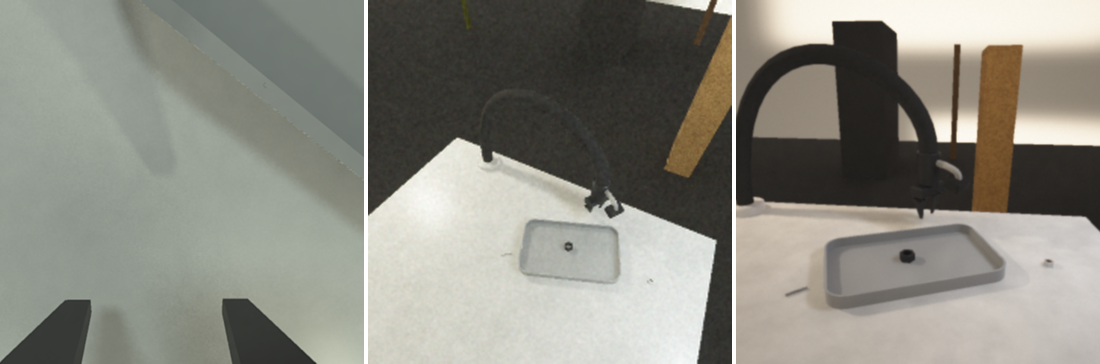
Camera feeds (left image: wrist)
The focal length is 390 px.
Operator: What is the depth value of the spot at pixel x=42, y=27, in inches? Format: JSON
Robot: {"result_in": 3.7}
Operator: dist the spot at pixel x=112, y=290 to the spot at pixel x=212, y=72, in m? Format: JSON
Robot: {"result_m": 0.075}
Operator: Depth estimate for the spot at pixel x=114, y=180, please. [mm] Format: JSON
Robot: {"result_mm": 111}
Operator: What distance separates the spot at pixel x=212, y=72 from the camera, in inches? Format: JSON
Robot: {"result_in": 4.0}
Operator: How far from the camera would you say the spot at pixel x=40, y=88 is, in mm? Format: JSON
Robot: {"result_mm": 99}
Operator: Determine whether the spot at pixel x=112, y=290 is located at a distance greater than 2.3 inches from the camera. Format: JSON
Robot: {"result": true}
